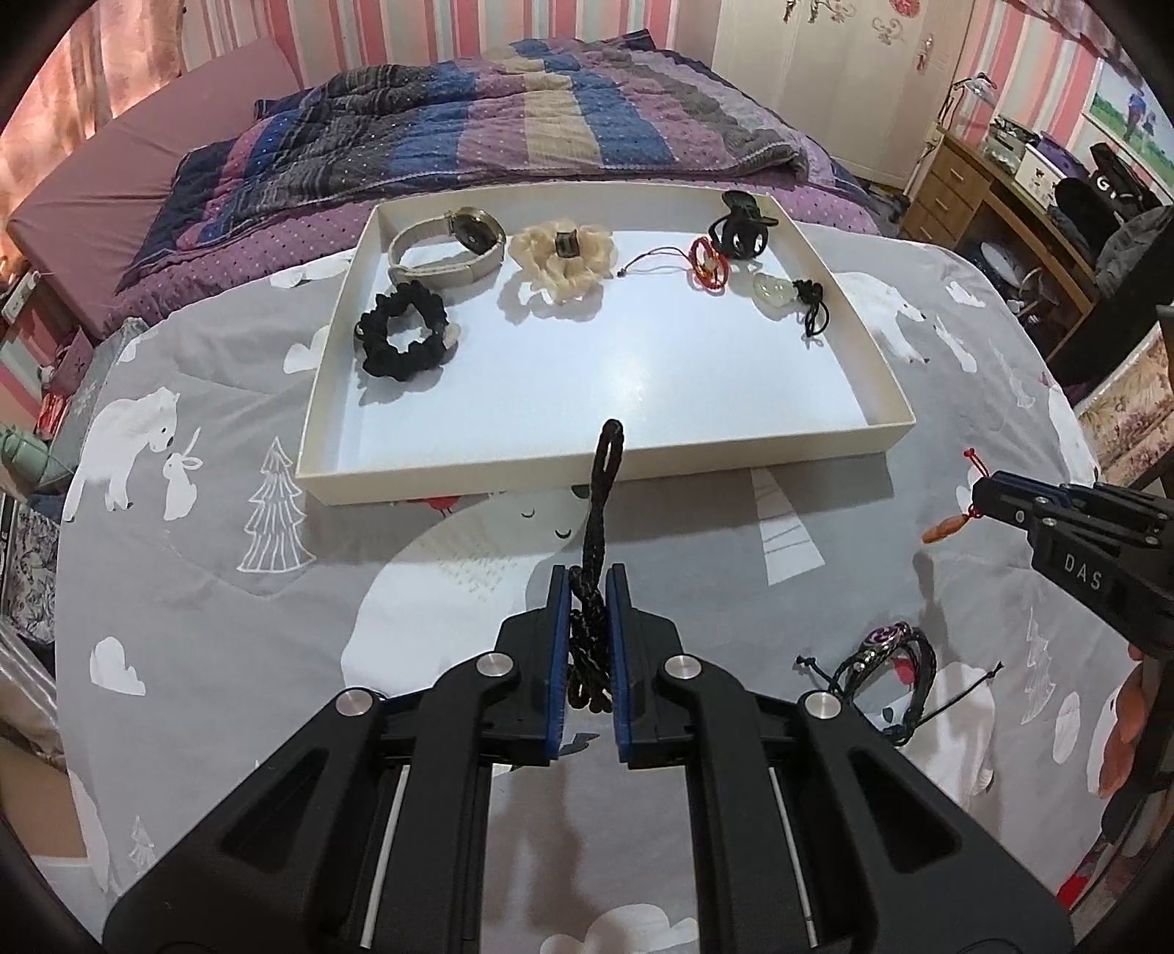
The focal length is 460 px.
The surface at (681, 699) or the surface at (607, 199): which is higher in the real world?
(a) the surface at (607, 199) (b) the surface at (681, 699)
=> b
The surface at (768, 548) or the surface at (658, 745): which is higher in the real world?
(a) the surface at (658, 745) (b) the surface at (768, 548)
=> a
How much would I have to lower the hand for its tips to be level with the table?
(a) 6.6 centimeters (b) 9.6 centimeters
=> a
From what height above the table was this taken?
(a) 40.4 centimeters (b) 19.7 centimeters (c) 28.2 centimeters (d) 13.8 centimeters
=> b
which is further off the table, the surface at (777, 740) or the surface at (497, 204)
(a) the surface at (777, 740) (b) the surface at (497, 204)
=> a
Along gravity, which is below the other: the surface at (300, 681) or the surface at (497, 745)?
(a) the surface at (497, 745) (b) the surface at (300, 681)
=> b
